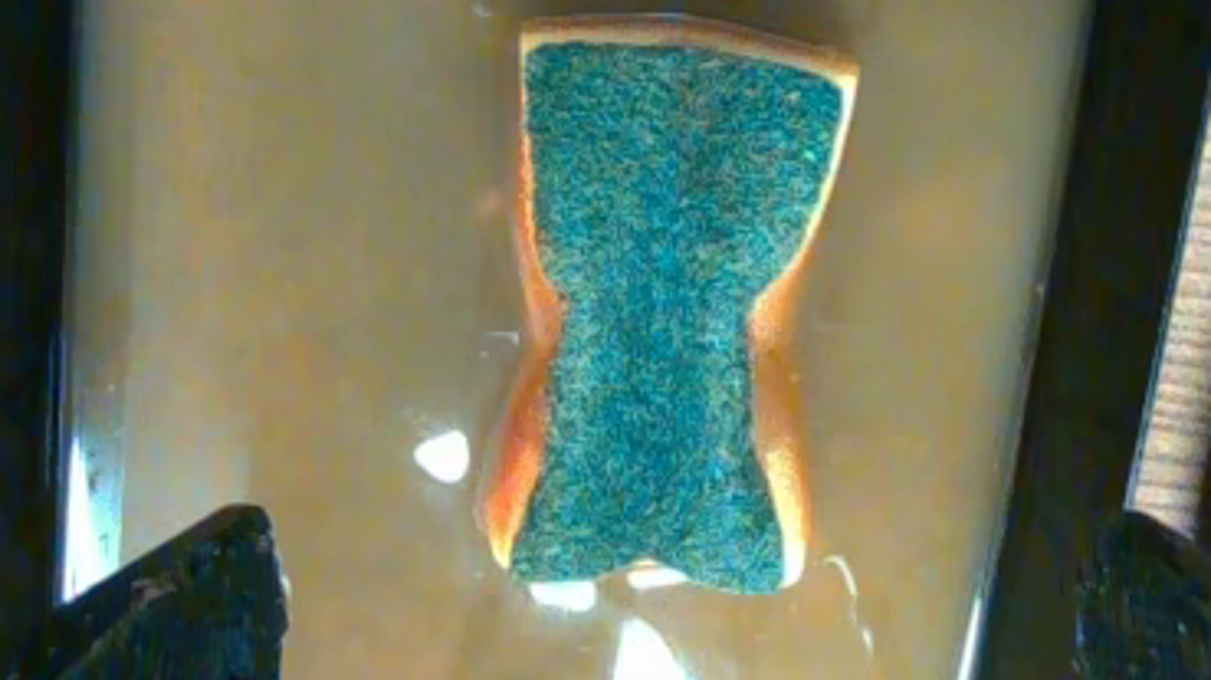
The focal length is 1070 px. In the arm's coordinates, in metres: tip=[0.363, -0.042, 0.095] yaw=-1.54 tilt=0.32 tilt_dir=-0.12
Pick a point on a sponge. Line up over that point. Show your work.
Sponge: at (661, 307)
Spot straight below the gripper: (657, 343)
Offset right in the image ≈ 0.001 m
Offset up in the image ≈ 0.006 m
Image right, in the arm's axes = (cos(yaw), sin(yaw)) = (cos(-1.54), sin(-1.54)) = (0.031, -1.000)
Image up, in the arm's axes = (-sin(yaw), cos(yaw)) = (1.000, 0.031)
Move = offset right · image right + offset up · image up = 0.001 · (0.031, -1.000) + 0.006 · (1.000, 0.031) = (0.006, -0.001) m
New position = tip + move = (0.363, -0.042) + (0.006, -0.001) = (0.369, -0.043) m
Length of the move = √(0.006² + (-0.001)²) = 0.006 m
Lined up before the move (within 0.02 m)? 0.006 < 0.02, so yes
